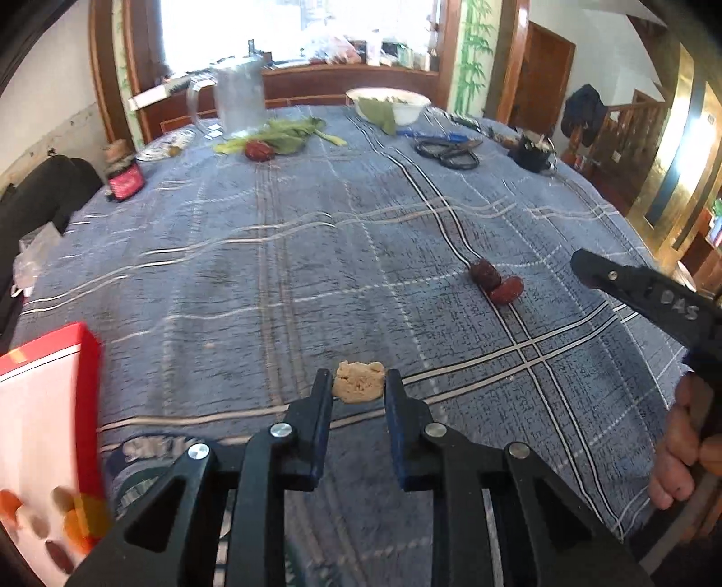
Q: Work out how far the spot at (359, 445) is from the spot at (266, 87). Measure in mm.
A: 1011 millimeters.
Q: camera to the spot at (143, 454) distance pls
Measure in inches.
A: 4.1 inches.
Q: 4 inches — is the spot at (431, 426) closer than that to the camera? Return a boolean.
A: True
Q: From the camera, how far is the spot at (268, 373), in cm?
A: 14.8 centimeters.
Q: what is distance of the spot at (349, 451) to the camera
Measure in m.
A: 0.124 meters.
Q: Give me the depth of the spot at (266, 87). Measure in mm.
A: 676 millimeters.
